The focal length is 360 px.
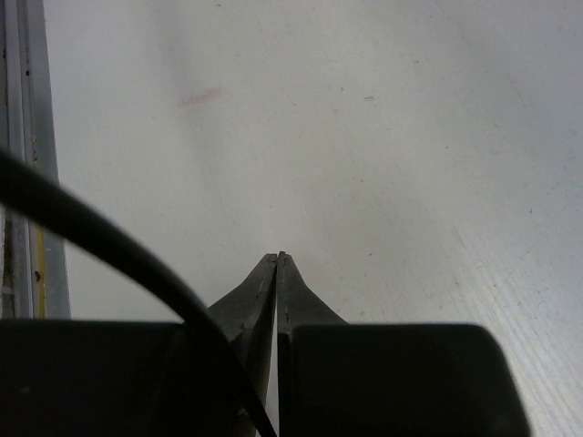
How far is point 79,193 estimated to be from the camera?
0.22 m

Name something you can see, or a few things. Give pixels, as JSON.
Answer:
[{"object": "cable", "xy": [109, 246]}]

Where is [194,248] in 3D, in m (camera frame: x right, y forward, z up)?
(-0.054, 0.199, -0.013)

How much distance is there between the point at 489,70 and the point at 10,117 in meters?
0.34

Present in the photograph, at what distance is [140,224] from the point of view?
0.21 m

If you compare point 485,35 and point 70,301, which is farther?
point 485,35

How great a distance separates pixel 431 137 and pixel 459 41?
0.08 metres

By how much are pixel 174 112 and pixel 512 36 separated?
0.23 meters

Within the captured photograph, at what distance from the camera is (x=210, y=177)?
0.21 meters

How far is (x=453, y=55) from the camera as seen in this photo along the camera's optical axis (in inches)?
9.38

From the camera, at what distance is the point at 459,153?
0.689ft

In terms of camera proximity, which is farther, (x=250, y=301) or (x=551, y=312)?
(x=551, y=312)

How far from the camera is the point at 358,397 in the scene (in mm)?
30

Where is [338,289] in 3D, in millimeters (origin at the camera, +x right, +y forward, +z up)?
(24, 185, -34)

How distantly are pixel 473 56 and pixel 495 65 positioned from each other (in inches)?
0.59

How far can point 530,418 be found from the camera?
6.18 inches

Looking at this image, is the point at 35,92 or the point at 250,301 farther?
the point at 35,92

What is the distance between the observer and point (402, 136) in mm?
217
